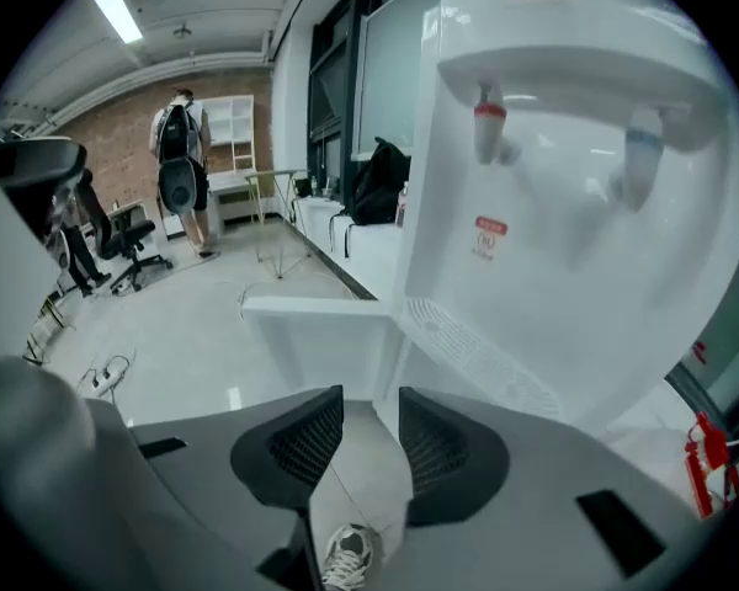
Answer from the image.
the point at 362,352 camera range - 39.9cm
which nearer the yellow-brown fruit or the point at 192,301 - Yellow-brown fruit not visible
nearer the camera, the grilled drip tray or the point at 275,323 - The grilled drip tray
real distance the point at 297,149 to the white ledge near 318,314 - 248.8cm
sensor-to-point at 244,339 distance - 73.4cm
